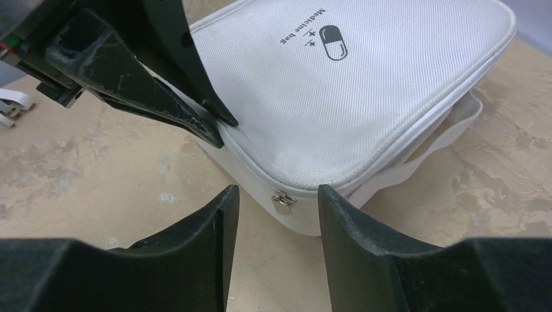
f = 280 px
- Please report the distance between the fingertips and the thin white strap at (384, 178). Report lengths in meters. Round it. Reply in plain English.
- Estimated at 0.09m.
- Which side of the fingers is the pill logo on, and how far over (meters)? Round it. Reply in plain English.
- Approximately 0.04m right.
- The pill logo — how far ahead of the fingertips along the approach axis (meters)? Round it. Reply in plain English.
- Around 0.16m to go.
